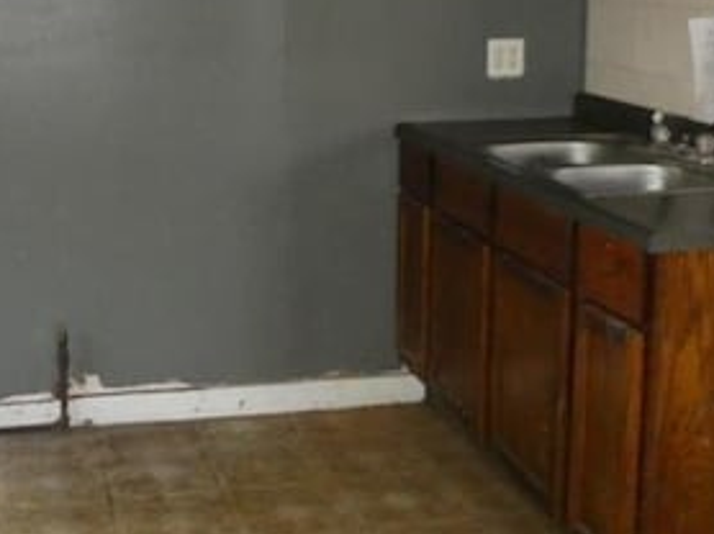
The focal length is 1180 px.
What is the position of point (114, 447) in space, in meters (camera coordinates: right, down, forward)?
(-0.73, 0.55, 3.58)

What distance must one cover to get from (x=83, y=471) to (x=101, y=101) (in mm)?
1092

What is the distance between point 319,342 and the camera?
12.8 feet

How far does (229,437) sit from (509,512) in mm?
890

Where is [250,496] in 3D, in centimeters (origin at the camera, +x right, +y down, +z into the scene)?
(-30, 63, 331)

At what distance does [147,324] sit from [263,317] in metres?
0.37

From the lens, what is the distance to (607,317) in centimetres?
265

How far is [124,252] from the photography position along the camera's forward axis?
3.64 metres

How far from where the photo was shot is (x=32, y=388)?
144 inches

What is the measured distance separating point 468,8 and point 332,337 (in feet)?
3.75

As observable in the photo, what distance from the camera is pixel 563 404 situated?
113 inches

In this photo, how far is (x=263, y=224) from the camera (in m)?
3.76

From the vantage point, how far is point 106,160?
3558 mm

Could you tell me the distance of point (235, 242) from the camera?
375 cm

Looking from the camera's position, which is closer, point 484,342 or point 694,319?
point 694,319

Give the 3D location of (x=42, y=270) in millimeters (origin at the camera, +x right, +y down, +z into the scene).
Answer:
(-966, 16, 3579)

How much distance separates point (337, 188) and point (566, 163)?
74 centimetres

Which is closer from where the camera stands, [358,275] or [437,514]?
[437,514]

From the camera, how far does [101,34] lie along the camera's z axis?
3.46 meters

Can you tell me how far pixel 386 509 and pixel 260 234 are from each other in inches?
37.9

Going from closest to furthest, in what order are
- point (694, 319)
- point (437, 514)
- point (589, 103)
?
point (694, 319), point (437, 514), point (589, 103)

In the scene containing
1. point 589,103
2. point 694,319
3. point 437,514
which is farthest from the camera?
point 589,103
